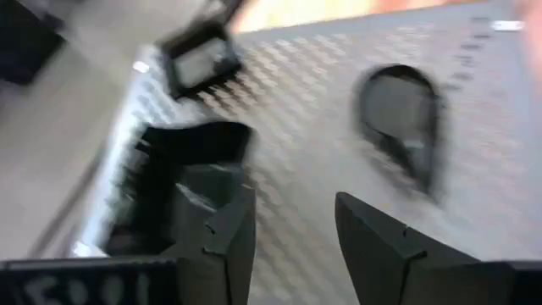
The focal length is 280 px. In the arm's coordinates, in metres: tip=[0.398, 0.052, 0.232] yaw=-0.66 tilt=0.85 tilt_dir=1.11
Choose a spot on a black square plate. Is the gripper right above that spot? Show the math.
Black square plate: pixel (190, 161)
Spot straight below the gripper: (315, 237)
Gap right in the picture: about -0.088 m
Gap up in the picture: about 0.058 m
Picture right, in the arm's axes = (cos(yaw), sin(yaw)) = (cos(-0.66), sin(-0.66)) = (0.790, -0.613)
Picture up, in the arm's axes = (-sin(yaw), cos(yaw)) = (0.613, 0.790)
Move = gap right * picture right + gap up * picture up = -0.088 * (0.790, -0.613) + 0.058 * (0.613, 0.790) = (-0.034, 0.100) m
New position = tip + move = (0.398, 0.052) + (-0.034, 0.100) = (0.364, 0.152) m
Distance to move = sqrt((-0.034)^2 + 0.100^2) = 0.106 m
Lined up (within 0.02 m)? 0.106 >= 0.02, so no
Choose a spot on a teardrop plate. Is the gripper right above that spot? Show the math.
Teardrop plate: pixel (399, 119)
Spot straight below the gripper: (315, 237)
Gap right in the picture: about 0.059 m
Gap up in the picture: about 0.063 m
Picture right, in the arm's axes = (cos(yaw), sin(yaw)) = (cos(-0.66), sin(-0.66)) = (0.790, -0.613)
Picture up, in the arm's axes = (-sin(yaw), cos(yaw)) = (0.613, 0.790)
Move = gap right * picture right + gap up * picture up = 0.059 * (0.790, -0.613) + 0.063 * (0.613, 0.790) = (0.085, 0.014) m
New position = tip + move = (0.398, 0.052) + (0.085, 0.014) = (0.483, 0.066) m
Distance to move = sqrt(0.085^2 + 0.014^2) = 0.086 m
Lined up (within 0.02 m)? 0.086 >= 0.02, so no
